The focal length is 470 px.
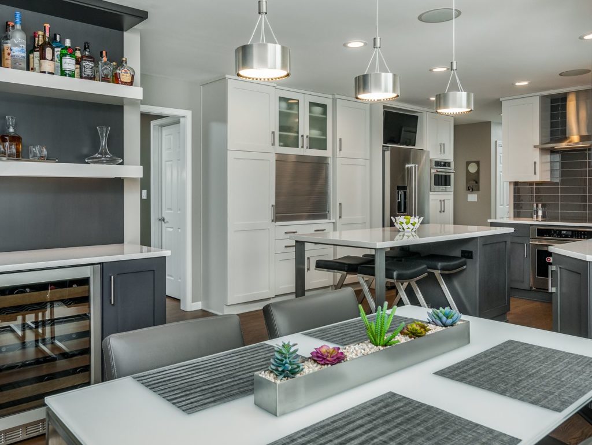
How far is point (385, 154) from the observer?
620cm

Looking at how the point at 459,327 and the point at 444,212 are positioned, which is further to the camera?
the point at 444,212

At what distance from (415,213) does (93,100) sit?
464 centimetres

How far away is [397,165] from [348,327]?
4912 mm

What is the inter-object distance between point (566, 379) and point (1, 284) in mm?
2377

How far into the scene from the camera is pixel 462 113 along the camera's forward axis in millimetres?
3080

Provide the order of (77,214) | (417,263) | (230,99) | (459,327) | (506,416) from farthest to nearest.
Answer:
(230,99), (417,263), (77,214), (459,327), (506,416)

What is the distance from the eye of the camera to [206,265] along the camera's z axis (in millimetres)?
5129

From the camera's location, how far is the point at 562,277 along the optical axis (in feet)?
9.73

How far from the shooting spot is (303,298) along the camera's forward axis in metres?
1.88

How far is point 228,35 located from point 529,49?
8.50 feet

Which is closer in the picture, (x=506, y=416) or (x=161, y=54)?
(x=506, y=416)

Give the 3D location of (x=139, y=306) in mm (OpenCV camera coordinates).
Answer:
(-927, 495, 2787)

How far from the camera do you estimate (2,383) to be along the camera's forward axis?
7.64ft

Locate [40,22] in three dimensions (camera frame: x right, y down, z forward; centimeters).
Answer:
(-163, -128, 301)

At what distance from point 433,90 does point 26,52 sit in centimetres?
435

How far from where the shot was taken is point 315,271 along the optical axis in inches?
224

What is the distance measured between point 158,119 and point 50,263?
3.66m

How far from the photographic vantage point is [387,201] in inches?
246

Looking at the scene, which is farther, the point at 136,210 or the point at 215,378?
the point at 136,210

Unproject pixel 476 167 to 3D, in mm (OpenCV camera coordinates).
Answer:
(3019, -918, 7887)

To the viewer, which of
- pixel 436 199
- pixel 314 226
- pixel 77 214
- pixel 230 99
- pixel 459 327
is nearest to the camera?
pixel 459 327

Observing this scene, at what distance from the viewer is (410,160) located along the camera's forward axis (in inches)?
254
